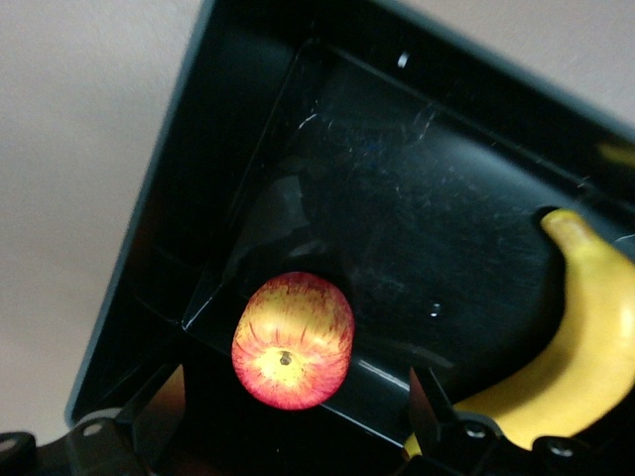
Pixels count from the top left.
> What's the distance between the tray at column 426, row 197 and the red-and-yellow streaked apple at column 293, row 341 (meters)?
Between the tray at column 426, row 197 and the red-and-yellow streaked apple at column 293, row 341, the distance is 0.115 m.
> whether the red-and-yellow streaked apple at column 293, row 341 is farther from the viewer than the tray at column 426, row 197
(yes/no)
No
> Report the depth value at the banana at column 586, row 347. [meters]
The camera is separated from the banana at column 586, row 347 by 0.207 m.
